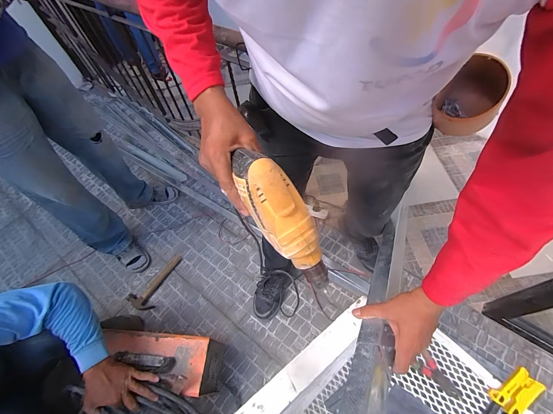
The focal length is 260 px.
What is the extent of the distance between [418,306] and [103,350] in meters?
0.757

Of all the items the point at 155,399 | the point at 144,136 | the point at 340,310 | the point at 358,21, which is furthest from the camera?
the point at 144,136

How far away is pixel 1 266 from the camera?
4.260ft

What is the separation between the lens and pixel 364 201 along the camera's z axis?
2.194 feet

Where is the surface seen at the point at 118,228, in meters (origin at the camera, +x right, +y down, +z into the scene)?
(-0.734, 0.100, 1.212)

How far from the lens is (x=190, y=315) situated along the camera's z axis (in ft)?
3.631

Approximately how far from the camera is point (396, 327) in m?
0.411

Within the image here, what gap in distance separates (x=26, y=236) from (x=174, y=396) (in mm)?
1295

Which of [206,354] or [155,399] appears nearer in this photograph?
[155,399]

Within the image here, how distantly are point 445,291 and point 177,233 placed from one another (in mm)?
1223

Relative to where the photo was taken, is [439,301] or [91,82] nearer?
[439,301]

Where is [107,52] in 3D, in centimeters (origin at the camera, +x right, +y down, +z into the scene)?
(-101.8, -93.1, 157.8)

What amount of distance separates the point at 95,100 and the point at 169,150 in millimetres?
976

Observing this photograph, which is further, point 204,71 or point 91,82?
point 91,82

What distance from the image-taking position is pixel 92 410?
0.652 meters

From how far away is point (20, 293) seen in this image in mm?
634

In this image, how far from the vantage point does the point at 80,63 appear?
2057 mm

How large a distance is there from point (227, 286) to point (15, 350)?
2.181ft

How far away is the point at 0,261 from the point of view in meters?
1.313

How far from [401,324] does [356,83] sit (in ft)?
1.167

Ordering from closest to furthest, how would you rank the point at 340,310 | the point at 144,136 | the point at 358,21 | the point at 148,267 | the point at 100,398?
1. the point at 358,21
2. the point at 100,398
3. the point at 340,310
4. the point at 148,267
5. the point at 144,136

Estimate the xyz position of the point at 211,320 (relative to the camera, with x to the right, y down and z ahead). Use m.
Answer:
(-0.271, 0.473, 1.086)

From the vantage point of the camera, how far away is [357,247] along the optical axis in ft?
3.848
